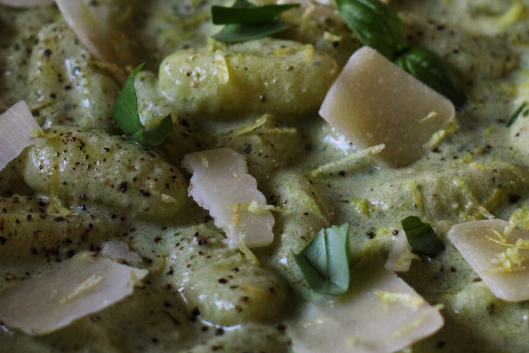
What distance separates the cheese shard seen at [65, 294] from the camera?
0.374 meters
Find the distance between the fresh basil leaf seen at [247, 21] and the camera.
0.418 meters
